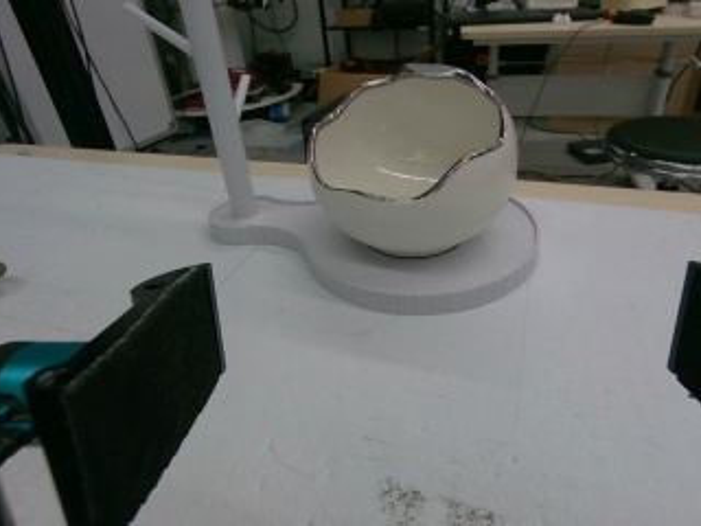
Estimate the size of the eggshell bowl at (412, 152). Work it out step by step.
Actual span ≈ 12.2 cm
Edges: (312, 168), (515, 158)
Span in pixels = √((515 - 312)² + (168 - 158)²) = 203 px
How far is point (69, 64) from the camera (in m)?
1.07
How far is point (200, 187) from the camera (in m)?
0.47
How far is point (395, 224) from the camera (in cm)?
27.0
